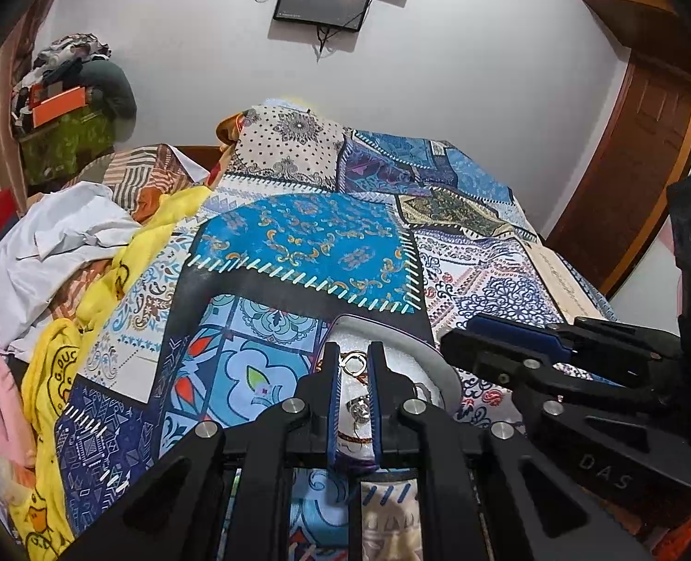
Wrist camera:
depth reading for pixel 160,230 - 311 mm
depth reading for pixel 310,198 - 353 mm
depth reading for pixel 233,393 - 161 mm
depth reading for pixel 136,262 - 274 mm
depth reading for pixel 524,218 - 710 mm
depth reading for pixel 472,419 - 163 mm
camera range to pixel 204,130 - 1190 mm
